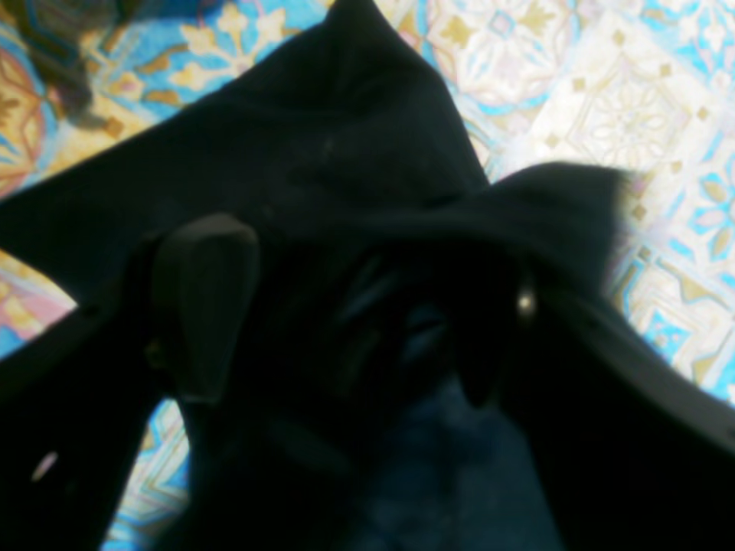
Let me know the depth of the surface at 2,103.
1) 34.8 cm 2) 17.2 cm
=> 2)
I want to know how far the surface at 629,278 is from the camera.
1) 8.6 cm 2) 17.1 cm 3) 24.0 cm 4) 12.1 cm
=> 3)
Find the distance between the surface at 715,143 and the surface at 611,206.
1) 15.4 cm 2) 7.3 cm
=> 2)
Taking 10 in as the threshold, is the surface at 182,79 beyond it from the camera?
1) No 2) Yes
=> 1)
